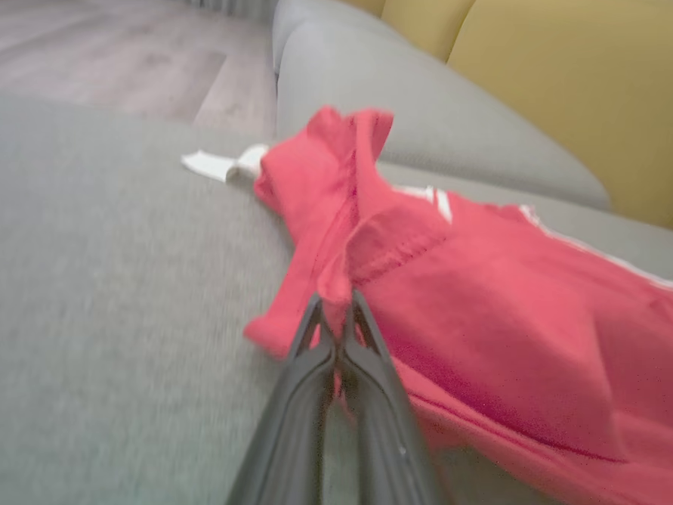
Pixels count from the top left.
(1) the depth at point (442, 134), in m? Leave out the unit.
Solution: 0.561
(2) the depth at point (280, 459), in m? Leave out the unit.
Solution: 0.057
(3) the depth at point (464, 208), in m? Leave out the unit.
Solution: 0.268
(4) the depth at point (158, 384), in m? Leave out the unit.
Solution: 0.122
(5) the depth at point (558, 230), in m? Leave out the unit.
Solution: 0.318
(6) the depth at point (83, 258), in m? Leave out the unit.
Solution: 0.155
